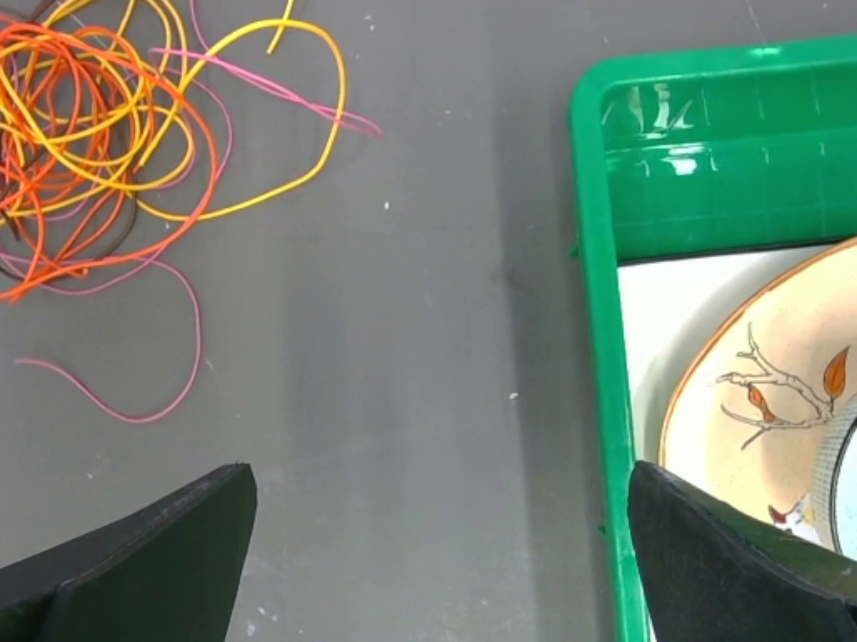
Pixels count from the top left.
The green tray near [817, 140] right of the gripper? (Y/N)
Y.
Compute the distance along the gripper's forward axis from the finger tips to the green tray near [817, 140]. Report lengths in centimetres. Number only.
19.9
